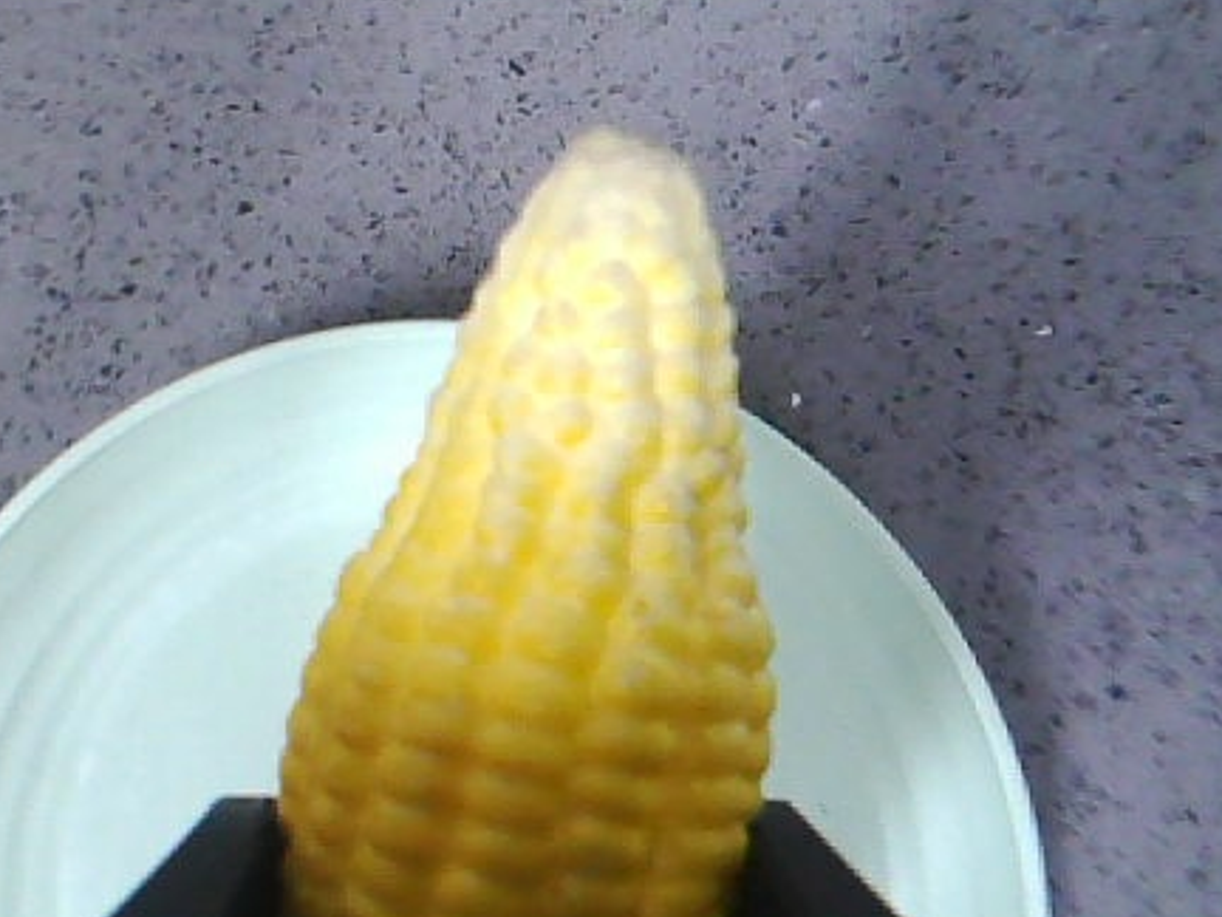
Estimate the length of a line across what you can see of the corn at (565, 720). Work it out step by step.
True span ≈ 3.6 cm
Endpoints: (303, 689), (767, 745)
Apparent span = sqrt((767 - 303)^2 + (745 - 689)^2) = 467 px
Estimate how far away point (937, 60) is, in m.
0.262
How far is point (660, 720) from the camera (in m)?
0.099
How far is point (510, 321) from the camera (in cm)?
10.3
